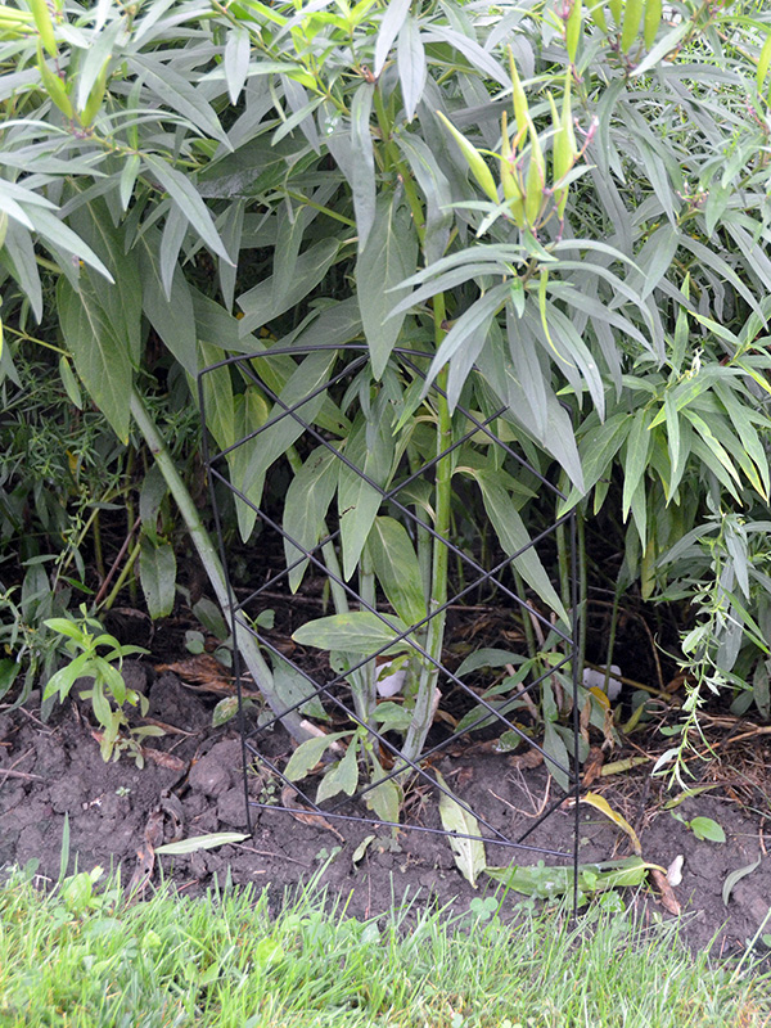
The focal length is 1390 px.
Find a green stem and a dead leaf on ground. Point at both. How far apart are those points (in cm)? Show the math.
Green stem: at (437, 571), depth ≈ 112.9 cm
Dead leaf on ground: at (201, 673), depth ≈ 140.8 cm
Difference across the image ≈ 25.6 cm
Depth difference = 140.8 - 112.9 = 27.9 cm
Distance = √(difference across the image² + depth difference²) = √(25.6² + 27.9²) = 37.9 cm
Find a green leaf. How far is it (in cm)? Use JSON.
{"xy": [384, 278], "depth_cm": 96.2}
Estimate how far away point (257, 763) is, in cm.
128.6
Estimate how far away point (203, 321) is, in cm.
109.6
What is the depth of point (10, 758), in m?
1.30
